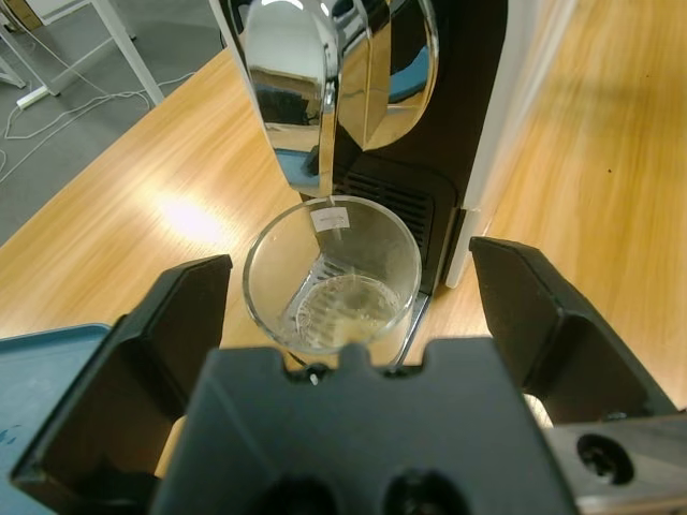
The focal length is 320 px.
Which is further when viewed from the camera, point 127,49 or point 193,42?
point 193,42

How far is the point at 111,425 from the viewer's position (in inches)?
2.56

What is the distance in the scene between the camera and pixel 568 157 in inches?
10.97

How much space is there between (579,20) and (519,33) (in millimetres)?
471

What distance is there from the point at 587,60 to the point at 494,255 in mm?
393

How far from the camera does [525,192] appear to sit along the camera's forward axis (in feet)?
0.874

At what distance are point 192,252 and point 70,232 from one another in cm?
14.1

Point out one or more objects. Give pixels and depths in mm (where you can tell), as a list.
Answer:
- chrome spout [322, 85]: 78 mm
- clear glass [332, 274]

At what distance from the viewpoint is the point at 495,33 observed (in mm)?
75

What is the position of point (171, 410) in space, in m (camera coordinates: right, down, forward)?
(-0.047, 0.035, 0.084)

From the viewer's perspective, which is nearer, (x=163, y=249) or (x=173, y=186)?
(x=163, y=249)

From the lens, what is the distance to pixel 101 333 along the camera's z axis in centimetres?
24.2

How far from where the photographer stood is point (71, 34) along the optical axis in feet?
8.048

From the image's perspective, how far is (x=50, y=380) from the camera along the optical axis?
0.764ft

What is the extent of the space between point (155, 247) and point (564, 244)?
33.9 centimetres

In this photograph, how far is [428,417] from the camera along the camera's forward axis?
0.154 feet

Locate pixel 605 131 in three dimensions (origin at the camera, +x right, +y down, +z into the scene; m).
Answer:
(0.234, -0.135, 0.288)

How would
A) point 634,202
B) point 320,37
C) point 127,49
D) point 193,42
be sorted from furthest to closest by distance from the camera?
1. point 193,42
2. point 127,49
3. point 634,202
4. point 320,37
